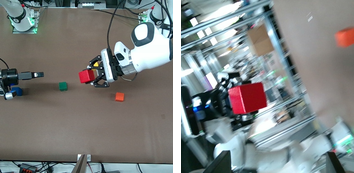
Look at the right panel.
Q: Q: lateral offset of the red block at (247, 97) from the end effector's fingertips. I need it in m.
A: About 0.063 metres to the left.
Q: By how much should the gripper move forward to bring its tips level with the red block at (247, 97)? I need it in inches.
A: 4.8 inches along the approach axis.
